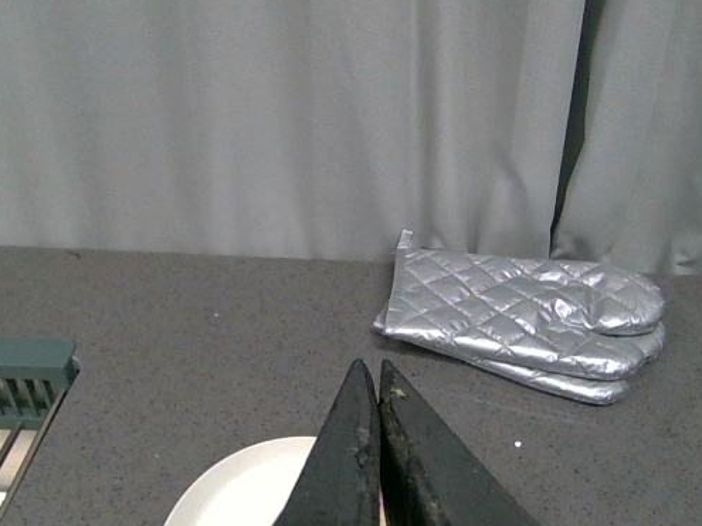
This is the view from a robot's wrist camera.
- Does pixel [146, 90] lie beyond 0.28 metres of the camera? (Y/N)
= Y
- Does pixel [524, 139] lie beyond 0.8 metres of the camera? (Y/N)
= N
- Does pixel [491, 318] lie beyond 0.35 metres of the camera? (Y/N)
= Y
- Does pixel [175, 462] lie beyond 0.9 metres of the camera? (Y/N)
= N
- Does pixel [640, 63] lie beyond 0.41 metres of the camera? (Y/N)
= Y
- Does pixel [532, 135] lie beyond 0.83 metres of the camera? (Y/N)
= N
